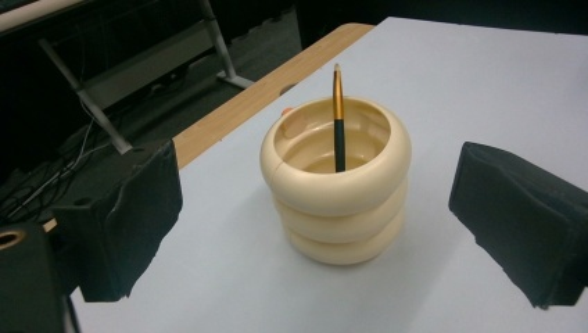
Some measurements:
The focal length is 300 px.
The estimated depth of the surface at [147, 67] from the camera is 5.1 ft.
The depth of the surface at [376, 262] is 0.8 ft.
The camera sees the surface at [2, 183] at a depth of 5.0 ft.
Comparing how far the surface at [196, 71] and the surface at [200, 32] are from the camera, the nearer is the surface at [200, 32].
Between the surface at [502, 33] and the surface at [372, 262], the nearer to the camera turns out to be the surface at [372, 262].
